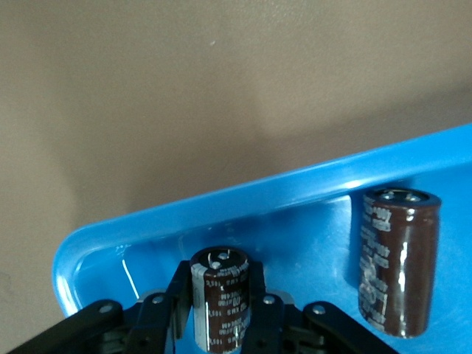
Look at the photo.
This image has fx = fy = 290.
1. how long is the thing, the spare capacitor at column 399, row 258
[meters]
0.067 m
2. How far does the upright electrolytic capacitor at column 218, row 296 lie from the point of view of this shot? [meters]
0.130 m
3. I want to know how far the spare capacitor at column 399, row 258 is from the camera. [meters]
0.120 m
